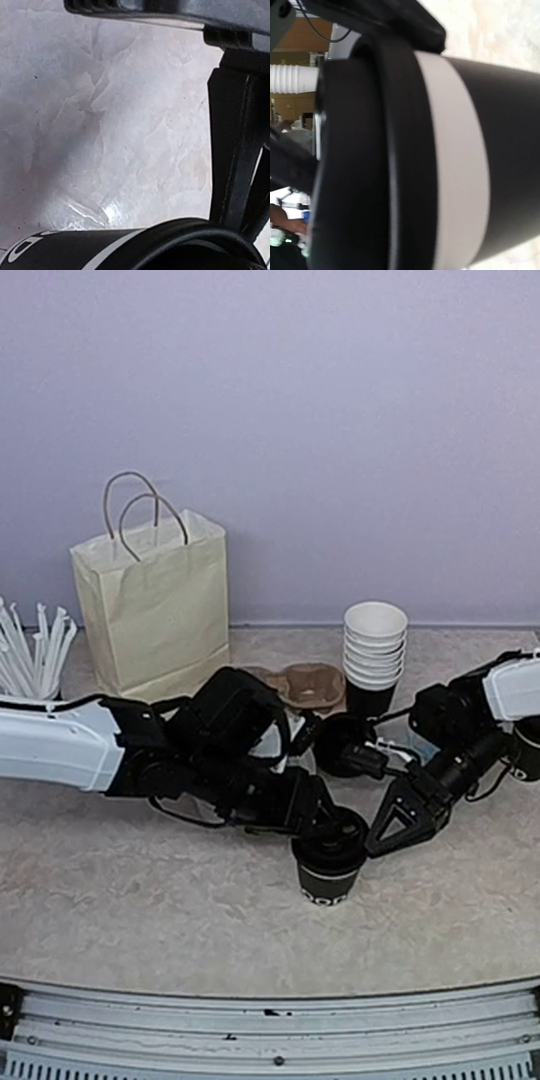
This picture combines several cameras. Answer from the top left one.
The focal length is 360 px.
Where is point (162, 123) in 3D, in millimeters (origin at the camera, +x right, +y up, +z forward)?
(19, 8, 250)

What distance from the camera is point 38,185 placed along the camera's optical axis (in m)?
0.190

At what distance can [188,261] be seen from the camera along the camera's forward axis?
89 mm

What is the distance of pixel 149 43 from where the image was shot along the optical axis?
9.98 inches

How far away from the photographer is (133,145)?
23.2 centimetres

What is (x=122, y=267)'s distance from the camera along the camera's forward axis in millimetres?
82

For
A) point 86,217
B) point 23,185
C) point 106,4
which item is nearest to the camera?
point 106,4

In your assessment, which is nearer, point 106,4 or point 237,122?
point 106,4

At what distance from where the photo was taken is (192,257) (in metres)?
0.091

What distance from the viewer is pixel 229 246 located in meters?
0.104

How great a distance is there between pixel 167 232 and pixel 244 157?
0.055 meters

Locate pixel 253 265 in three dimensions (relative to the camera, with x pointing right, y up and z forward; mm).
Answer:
(32, -35, 90)

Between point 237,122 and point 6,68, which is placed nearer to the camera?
point 237,122

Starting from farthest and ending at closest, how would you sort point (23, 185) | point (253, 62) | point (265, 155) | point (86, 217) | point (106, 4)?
point (86, 217), point (23, 185), point (265, 155), point (253, 62), point (106, 4)

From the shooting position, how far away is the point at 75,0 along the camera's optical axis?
0.066 metres

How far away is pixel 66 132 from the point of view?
0.673 ft

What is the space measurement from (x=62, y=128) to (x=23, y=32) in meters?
0.060

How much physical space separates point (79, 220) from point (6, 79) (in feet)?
0.290

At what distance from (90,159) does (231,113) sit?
0.105 metres

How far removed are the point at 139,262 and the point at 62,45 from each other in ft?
0.520

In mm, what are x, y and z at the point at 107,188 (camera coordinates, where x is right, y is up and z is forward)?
(-16, -32, 217)
